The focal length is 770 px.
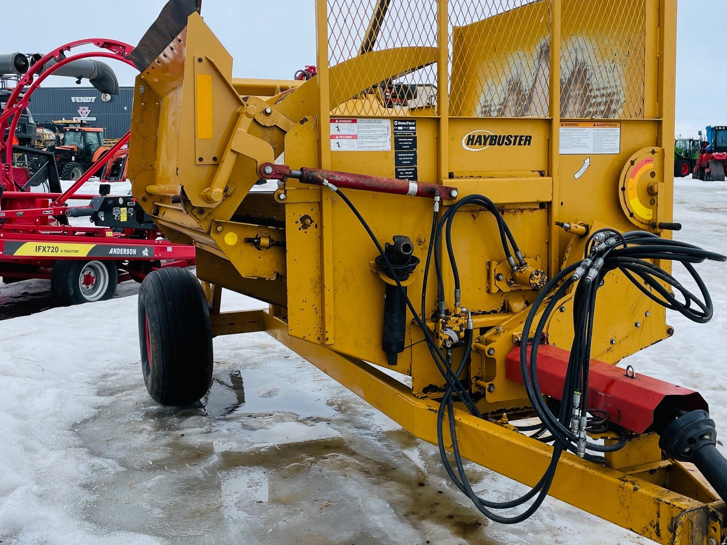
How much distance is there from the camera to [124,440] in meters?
4.68

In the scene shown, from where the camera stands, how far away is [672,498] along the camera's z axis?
2.53 meters

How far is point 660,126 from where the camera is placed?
377cm

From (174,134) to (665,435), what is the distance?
2629 mm

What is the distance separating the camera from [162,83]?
13.7 ft

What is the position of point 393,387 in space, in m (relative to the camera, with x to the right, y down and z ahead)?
(0.14, 0.53, 3.59)

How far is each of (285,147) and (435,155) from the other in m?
0.67

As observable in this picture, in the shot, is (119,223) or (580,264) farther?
(119,223)

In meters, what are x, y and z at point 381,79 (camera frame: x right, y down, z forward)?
(0.08, -0.86, 3.38)

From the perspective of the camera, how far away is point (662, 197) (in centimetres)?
377

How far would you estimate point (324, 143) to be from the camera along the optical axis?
3249mm

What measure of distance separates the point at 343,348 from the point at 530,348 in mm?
821

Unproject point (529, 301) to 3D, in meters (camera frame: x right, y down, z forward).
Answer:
(0.80, 0.14, 3.68)

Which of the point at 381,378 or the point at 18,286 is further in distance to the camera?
the point at 18,286

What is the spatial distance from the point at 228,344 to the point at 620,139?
435 centimetres

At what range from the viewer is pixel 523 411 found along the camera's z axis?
370 centimetres

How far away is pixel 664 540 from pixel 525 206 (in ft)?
5.28

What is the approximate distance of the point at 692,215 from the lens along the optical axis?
17449 mm

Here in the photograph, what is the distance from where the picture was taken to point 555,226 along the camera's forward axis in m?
3.62

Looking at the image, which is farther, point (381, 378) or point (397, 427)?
point (397, 427)

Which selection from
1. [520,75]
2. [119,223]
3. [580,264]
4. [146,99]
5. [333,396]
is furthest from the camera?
[119,223]

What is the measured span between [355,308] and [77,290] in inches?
232

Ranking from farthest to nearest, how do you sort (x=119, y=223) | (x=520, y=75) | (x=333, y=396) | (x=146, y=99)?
(x=119, y=223) → (x=333, y=396) → (x=146, y=99) → (x=520, y=75)
